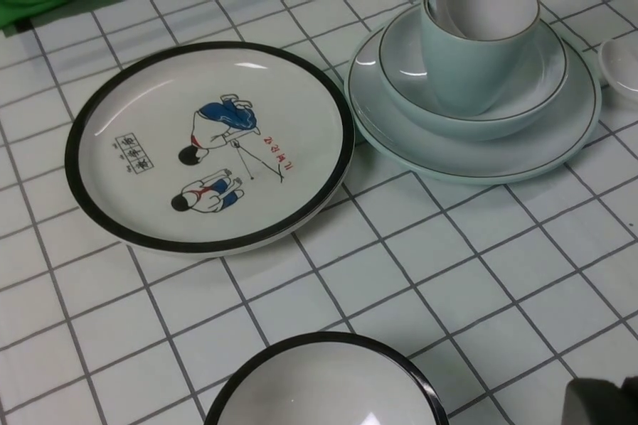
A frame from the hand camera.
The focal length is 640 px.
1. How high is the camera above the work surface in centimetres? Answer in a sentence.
The camera is 34.4 centimetres above the work surface.
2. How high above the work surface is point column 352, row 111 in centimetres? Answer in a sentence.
Relative to the work surface, the height of point column 352, row 111 is 2.1 centimetres.
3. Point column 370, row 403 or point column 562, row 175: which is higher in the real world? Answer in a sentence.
Of point column 370, row 403 and point column 562, row 175, point column 370, row 403 is higher.
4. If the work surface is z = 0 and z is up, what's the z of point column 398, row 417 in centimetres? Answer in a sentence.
Point column 398, row 417 is 3.2 centimetres above the work surface.
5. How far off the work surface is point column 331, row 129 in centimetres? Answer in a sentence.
Point column 331, row 129 is 1.6 centimetres above the work surface.
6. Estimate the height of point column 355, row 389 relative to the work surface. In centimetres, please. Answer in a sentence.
Relative to the work surface, the height of point column 355, row 389 is 3.0 centimetres.
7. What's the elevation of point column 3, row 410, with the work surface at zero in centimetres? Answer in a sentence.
Relative to the work surface, the height of point column 3, row 410 is 0.0 centimetres.
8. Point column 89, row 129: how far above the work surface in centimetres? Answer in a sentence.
Point column 89, row 129 is 1.7 centimetres above the work surface.
